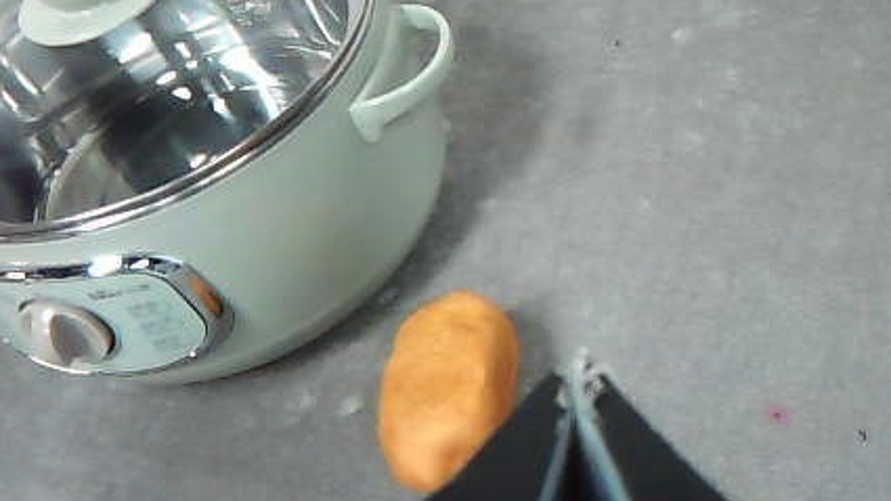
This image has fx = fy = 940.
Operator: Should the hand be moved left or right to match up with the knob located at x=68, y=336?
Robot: Pretty sure it's left.
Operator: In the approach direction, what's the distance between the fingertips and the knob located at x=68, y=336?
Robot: The knob located at x=68, y=336: 24.7 centimetres.
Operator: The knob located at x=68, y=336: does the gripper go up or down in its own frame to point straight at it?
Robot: You'd move down.
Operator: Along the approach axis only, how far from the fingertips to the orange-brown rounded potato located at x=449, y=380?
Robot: 23.0 centimetres forward.
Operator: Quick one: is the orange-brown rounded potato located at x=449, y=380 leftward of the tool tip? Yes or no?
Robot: yes
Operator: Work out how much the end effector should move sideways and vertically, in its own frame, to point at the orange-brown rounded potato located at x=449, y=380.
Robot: Shift 5.6 centimetres left and 13.9 centimetres down.
